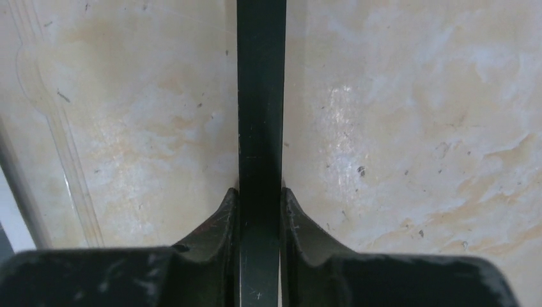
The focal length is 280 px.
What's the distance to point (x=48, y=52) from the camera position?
around 12.9 centimetres

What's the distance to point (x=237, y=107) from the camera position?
around 14.0 centimetres

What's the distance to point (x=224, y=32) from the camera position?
around 13.0 centimetres

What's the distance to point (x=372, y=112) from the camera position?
around 14.3 centimetres

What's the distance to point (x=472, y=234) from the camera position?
around 16.6 centimetres

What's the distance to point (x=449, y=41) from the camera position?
around 13.6 centimetres

